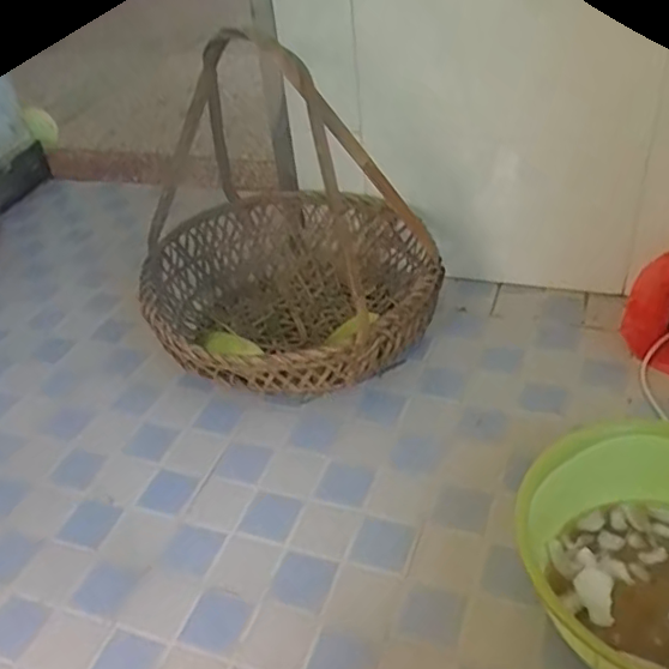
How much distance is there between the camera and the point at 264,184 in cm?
184.2

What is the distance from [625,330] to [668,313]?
6.9 cm

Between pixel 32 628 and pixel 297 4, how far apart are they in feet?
2.951

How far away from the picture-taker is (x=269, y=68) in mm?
1148

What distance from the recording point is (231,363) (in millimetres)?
891

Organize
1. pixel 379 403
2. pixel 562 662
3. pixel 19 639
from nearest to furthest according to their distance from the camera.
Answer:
pixel 562 662, pixel 19 639, pixel 379 403

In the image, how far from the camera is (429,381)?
1051 mm

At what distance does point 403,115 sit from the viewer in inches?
49.94

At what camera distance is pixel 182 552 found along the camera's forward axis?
84.5 centimetres

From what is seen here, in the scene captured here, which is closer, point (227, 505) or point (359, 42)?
point (227, 505)

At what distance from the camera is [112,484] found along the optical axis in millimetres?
992

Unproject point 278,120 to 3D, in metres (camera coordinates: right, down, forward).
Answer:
(-0.096, -0.367, 1.203)

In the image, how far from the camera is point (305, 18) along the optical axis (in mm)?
1059

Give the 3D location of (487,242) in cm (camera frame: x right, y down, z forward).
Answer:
(29.3, -17.6, 134.5)

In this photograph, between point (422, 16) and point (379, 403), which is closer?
point (379, 403)

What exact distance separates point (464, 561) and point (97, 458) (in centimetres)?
53.8

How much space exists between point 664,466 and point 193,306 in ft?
2.506

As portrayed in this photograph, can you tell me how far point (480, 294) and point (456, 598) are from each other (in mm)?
599

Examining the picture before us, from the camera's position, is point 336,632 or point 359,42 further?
point 359,42

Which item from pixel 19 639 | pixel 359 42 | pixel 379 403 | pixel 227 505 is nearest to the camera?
pixel 19 639

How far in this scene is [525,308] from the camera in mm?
1183

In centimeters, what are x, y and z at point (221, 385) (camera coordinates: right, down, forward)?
(-17.1, 7.7, 106.0)

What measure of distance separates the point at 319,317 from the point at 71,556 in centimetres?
53.3
